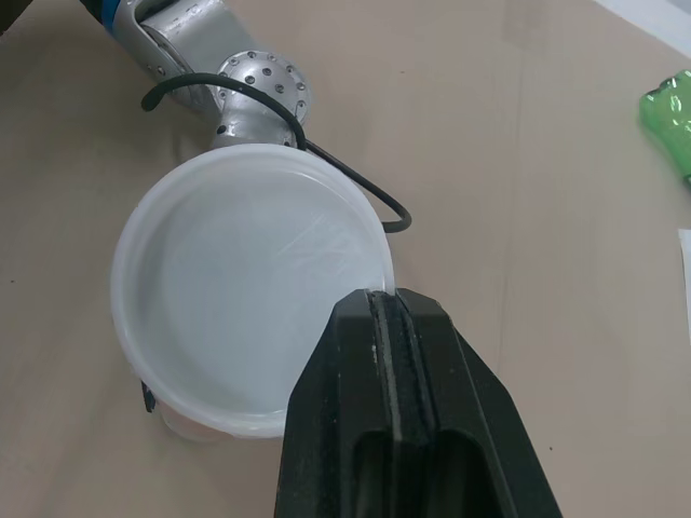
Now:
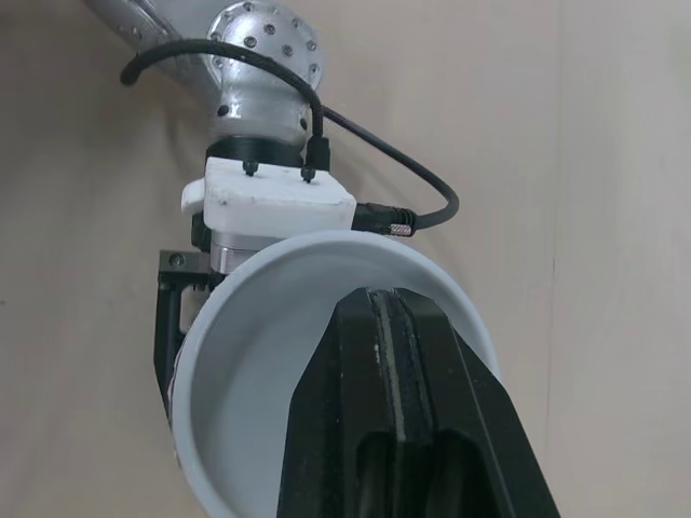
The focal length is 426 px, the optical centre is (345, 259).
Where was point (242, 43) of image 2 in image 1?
[243, 80]
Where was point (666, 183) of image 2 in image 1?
[599, 226]
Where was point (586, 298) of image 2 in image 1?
[526, 316]
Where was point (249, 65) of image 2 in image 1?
[246, 96]
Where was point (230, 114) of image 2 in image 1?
[227, 133]
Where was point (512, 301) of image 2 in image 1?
[461, 313]
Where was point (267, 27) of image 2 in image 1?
[264, 70]
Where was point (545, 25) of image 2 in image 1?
[501, 88]
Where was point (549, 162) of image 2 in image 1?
[498, 200]
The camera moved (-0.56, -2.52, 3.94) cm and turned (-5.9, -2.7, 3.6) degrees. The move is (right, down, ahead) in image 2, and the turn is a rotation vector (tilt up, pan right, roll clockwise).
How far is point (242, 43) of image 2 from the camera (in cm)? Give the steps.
Match in image 1: (243, 80)
Lens distortion: small
With the camera's turn undone = (243, 80) rotated by (5.9, 2.7, -3.6) degrees = (247, 35)
Disparity in y = 35 - 43 = -8 px, too small to triangulate
Depth by eye ≈ 19.3 cm
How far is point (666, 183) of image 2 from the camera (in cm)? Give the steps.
Match in image 1: (599, 226)
Lens distortion: small
With the camera's turn undone = (599, 226) rotated by (5.9, 2.7, -3.6) degrees = (627, 162)
Disparity in x = 627 - 666 = -39 px
Pixels from centre = 627 - 345 = 282 px
Depth = (focal length · move right - pixels from centre · move ahead) / disparity = (426 · (-0.56) - 282 · 3.94) / (-39) = (-238.56 - 1111.08) / (-39) = -1349.64 / (-39) = 34.6 cm
